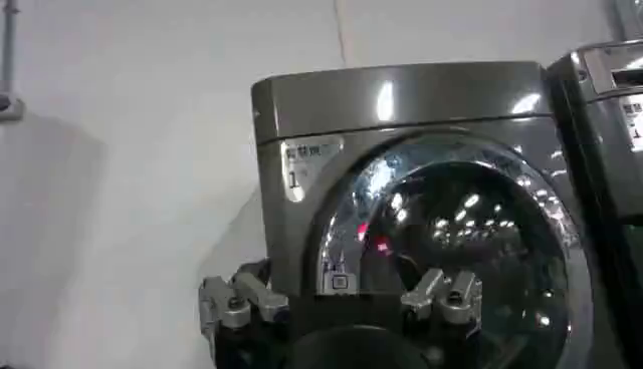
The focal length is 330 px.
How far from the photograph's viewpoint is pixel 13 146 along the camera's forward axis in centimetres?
132.4

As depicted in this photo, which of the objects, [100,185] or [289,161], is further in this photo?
[100,185]

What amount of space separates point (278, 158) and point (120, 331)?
41.40 inches

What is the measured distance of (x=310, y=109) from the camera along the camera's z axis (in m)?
0.66

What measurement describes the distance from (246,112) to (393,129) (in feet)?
3.21

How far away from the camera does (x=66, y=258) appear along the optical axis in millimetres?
1248

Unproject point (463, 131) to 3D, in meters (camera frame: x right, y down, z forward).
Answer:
(0.292, -0.118, 0.685)

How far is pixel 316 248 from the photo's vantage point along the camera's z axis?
0.61m

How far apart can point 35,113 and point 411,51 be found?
172.5cm

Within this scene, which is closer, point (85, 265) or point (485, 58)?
point (85, 265)

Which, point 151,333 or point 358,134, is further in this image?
point 151,333

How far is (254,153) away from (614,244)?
1.22 meters

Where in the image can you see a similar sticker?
(633, 115)

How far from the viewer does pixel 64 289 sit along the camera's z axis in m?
1.22

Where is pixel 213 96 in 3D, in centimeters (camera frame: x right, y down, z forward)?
(-49.0, -41.5, 148.8)

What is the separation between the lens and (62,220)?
1.28 meters

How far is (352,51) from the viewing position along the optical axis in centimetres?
164.5

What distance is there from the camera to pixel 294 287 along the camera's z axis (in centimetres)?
60.1
